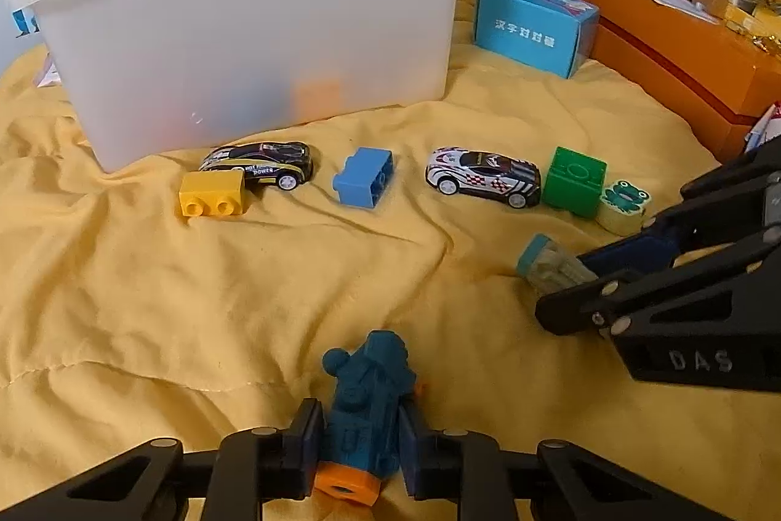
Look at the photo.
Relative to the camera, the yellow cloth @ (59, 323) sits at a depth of 18.2 centimeters.
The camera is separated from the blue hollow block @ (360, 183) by 22.3 centimeters.
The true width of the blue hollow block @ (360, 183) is 2.4 centimeters.
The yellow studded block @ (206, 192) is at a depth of 21.1 centimeters.
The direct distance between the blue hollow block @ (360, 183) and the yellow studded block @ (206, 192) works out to 7.6 centimeters.
